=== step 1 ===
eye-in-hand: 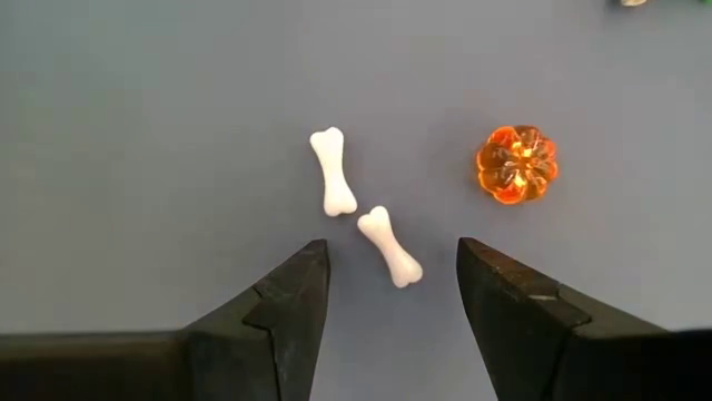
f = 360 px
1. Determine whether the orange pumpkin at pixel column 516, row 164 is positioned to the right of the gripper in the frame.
Yes.
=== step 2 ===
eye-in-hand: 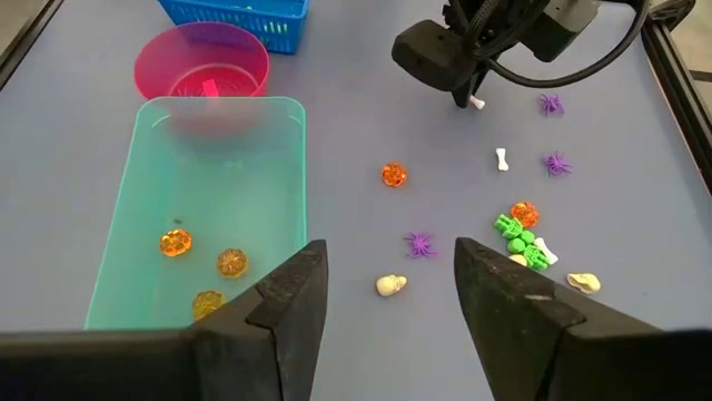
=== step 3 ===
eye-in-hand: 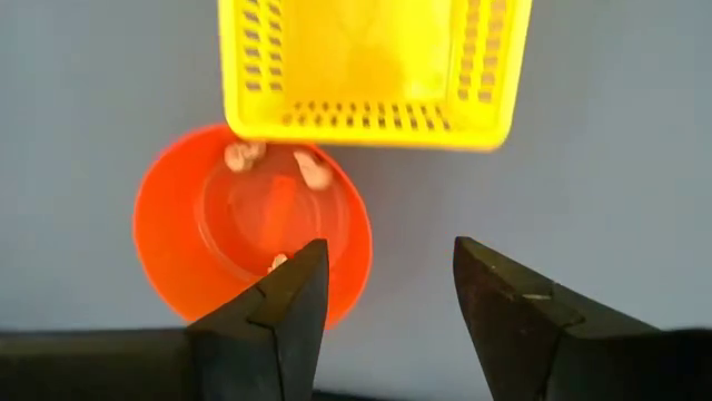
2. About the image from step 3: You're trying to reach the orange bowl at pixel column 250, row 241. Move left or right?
Left for the orange bowl at pixel column 250, row 241.
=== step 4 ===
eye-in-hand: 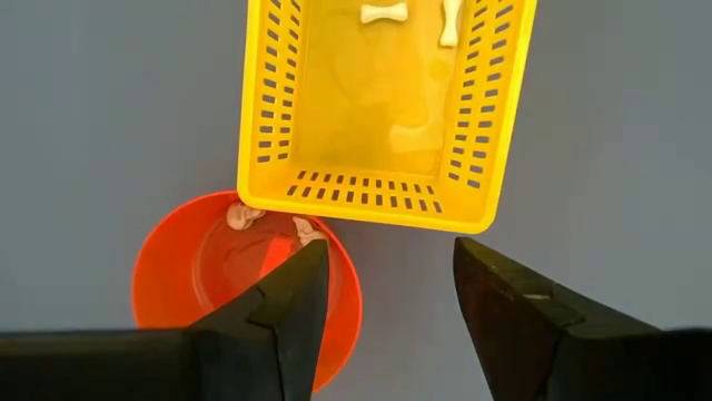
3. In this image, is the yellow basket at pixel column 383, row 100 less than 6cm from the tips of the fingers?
No.
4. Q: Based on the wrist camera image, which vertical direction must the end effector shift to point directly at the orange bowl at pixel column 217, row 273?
Move down in the image.
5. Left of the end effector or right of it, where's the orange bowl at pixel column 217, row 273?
My answer: left.
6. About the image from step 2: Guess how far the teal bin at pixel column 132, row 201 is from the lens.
I'd estimate 25cm.
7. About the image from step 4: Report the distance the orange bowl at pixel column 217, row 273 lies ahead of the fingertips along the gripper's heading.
10cm forward.
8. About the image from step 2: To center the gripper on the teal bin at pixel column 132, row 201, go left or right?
From what I can see, left.
